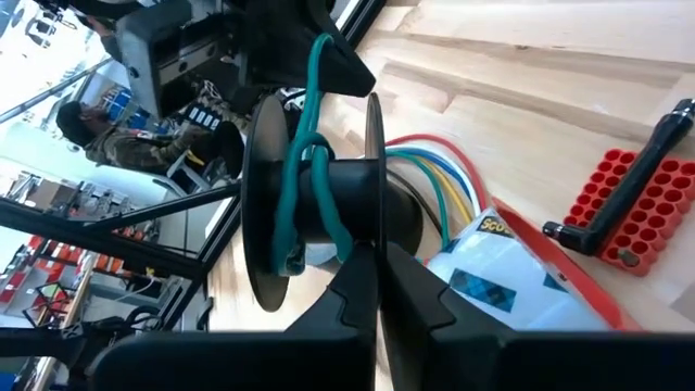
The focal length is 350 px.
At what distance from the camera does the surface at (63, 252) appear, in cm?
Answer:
I'd estimate 340.0 cm.
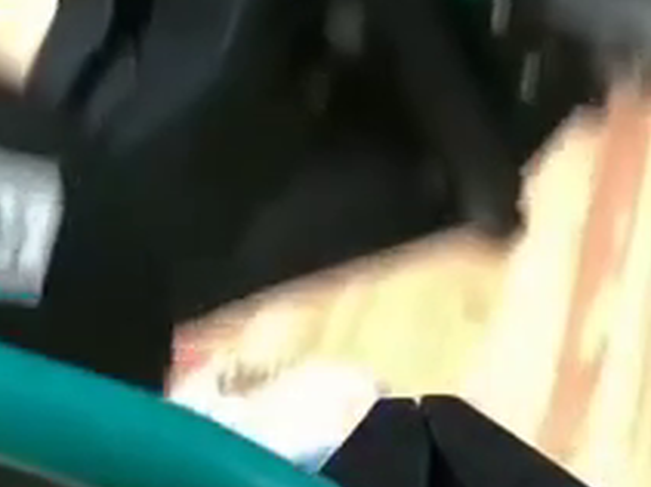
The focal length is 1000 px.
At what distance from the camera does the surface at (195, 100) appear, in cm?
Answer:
I'd estimate 10.9 cm.
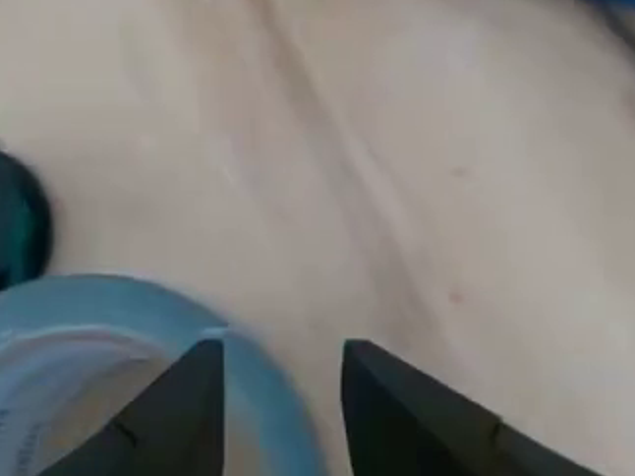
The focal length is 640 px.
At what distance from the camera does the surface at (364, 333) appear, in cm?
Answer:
I'd estimate 20.1 cm.
